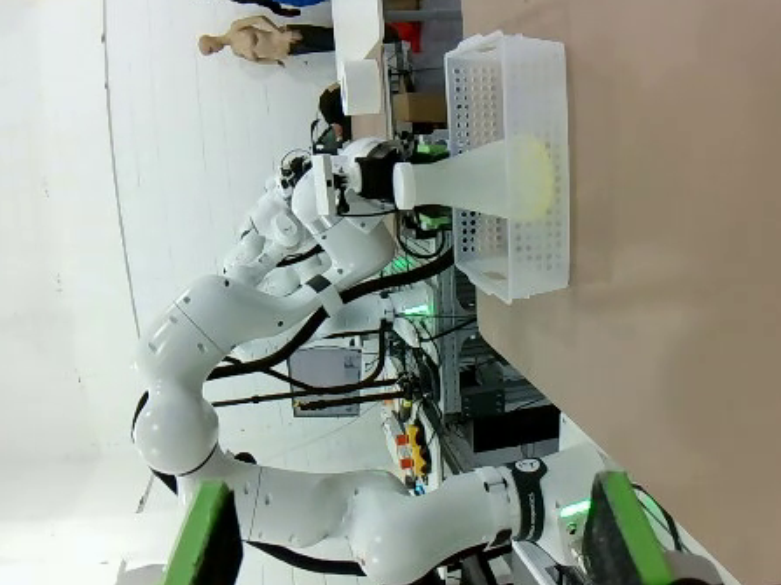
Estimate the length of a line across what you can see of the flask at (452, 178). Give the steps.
Actual size: about 18.3 cm
Endpoints: (393, 178), (556, 178)
Apparent size = 556 - 393 = 163 px
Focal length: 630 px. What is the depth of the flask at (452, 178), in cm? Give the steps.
Distance from the camera = focal length * actual size / apparent size = 630 * 18.3 / 163 = 70.7 cm
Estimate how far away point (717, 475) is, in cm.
44.0
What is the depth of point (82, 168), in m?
3.85
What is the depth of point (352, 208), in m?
0.81
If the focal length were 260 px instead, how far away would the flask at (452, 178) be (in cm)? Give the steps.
Distance from the camera = focal length * actual size / apparent size = 260 * 18.3 / 163 = 29.2 cm
